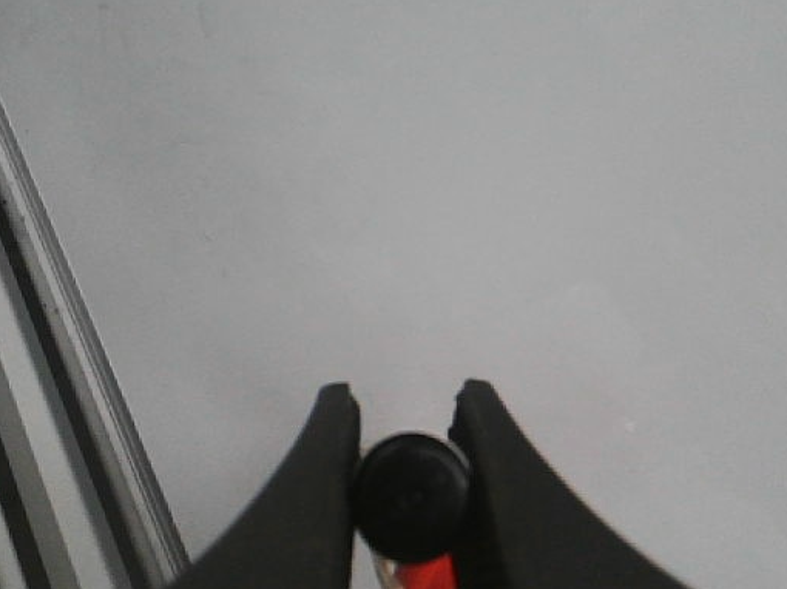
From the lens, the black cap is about 9 centimeters away.
